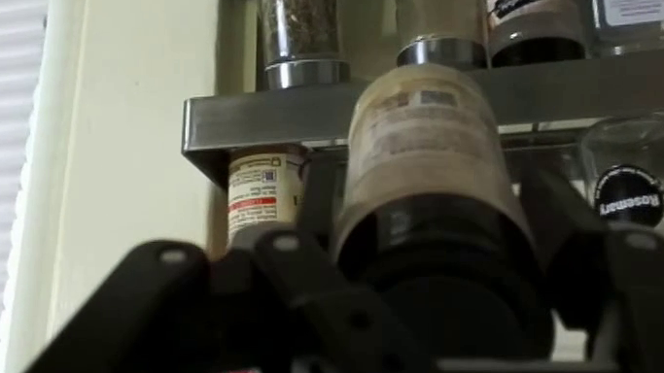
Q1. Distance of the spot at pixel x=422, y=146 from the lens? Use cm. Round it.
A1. 16cm.

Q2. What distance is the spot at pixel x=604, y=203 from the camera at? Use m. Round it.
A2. 0.31m.

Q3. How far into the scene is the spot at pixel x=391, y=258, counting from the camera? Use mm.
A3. 133mm.

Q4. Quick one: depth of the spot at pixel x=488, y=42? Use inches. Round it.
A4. 14in.

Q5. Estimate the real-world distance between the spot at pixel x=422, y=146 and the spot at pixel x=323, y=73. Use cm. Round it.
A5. 20cm.

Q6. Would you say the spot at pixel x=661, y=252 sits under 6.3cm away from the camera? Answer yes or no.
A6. No.

